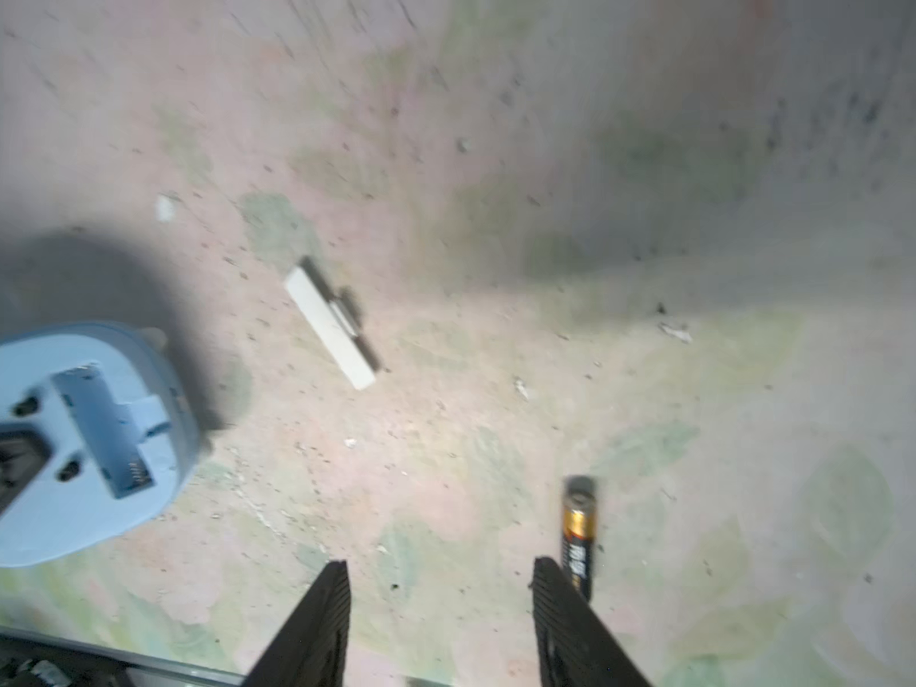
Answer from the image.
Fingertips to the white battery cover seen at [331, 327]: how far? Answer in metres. 0.115 metres
